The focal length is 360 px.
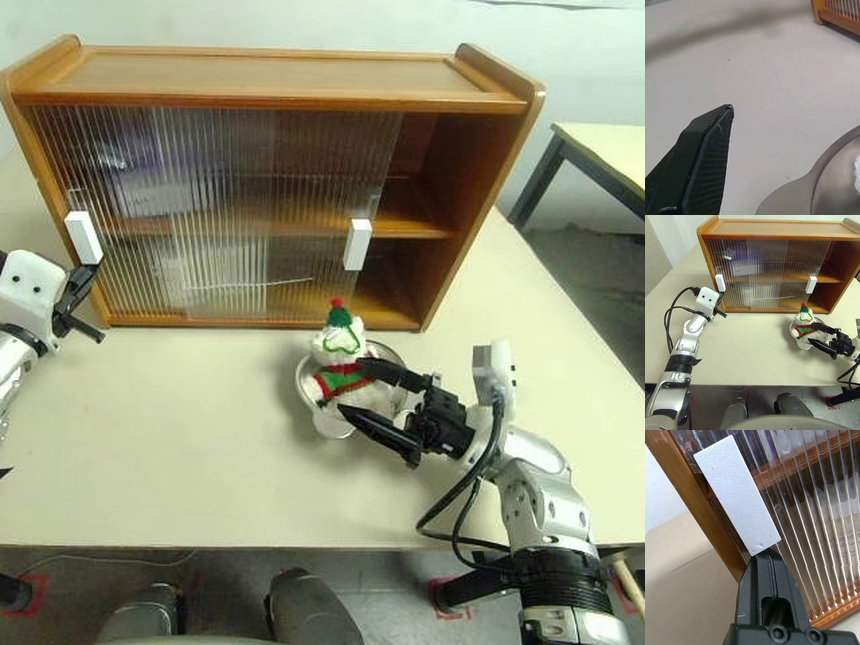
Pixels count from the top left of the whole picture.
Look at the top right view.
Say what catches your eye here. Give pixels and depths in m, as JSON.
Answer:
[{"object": "shiny steel dish", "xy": [821, 213], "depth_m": 0.162}]

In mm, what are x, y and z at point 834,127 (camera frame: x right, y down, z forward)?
(63, 15, 269)

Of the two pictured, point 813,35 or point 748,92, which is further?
point 813,35

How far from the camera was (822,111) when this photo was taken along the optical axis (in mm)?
293

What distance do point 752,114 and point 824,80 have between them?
3.07 inches

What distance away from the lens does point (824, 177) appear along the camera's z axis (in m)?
0.176

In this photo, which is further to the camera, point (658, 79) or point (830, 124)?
point (658, 79)

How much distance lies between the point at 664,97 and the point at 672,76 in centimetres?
4.8

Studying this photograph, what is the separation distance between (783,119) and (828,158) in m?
0.117

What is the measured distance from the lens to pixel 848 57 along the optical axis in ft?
1.192

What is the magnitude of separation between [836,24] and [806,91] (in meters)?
0.157

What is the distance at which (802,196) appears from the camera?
0.164 meters

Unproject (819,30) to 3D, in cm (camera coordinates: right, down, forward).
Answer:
(8.6, -9.8, 44.2)

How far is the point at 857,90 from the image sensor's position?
305 millimetres

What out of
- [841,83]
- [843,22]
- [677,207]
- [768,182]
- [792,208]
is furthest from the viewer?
[843,22]

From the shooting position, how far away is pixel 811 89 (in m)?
0.327

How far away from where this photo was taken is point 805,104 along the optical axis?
0.308 metres

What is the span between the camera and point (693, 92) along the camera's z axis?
379 mm
